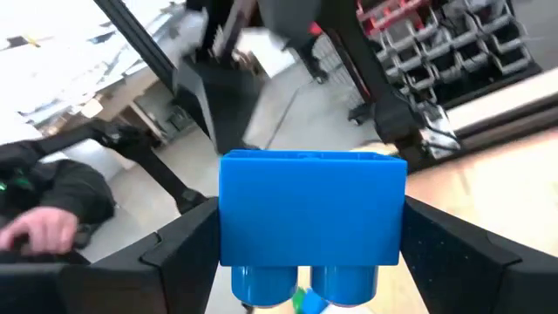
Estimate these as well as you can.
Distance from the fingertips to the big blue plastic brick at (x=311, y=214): 1.6 cm.
